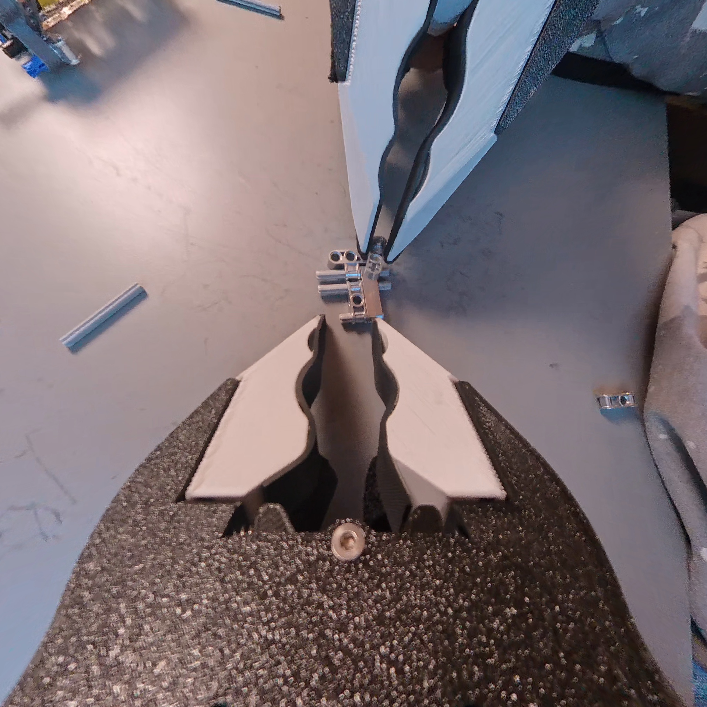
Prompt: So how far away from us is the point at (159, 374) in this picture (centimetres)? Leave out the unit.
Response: 13.7

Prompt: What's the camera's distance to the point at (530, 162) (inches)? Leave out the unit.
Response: 7.9

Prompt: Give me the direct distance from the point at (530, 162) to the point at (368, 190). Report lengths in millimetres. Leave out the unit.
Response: 146

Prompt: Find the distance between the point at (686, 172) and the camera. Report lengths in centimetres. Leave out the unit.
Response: 28.0

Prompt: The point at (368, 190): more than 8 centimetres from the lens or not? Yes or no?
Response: yes

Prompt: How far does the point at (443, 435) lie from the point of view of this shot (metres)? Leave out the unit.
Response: 0.077

